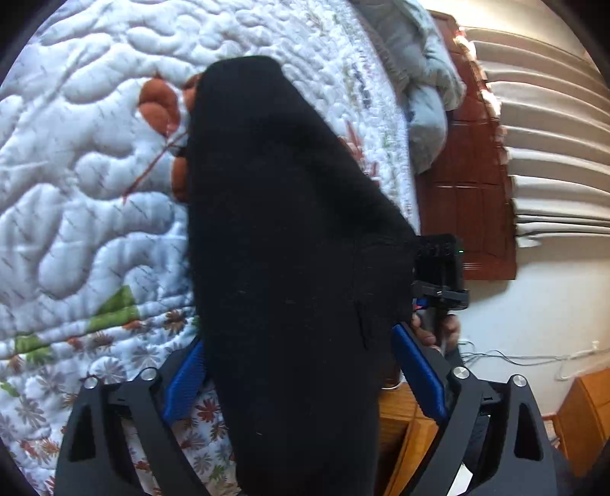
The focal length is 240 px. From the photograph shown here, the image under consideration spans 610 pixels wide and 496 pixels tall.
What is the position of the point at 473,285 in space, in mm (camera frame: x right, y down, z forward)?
(946, 146, 1055)

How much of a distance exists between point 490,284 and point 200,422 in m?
1.443

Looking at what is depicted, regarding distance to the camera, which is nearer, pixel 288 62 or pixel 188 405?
pixel 188 405

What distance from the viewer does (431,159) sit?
0.852 meters

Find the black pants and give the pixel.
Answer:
[289, 237]

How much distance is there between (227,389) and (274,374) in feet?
0.077

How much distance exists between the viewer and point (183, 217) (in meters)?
0.083

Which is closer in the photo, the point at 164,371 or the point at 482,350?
the point at 164,371

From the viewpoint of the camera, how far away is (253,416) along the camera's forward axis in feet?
0.293

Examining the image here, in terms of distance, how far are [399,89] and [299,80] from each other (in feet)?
2.406

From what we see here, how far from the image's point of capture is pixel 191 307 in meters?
0.088

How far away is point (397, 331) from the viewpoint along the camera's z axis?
101 millimetres

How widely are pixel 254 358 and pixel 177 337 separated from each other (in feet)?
0.111

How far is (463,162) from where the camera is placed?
89.6cm

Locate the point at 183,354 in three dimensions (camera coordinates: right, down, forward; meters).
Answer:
(-0.046, 0.036, 0.076)

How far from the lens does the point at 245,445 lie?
0.085 m

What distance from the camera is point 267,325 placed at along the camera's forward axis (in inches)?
3.92

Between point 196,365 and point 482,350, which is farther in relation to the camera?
point 482,350
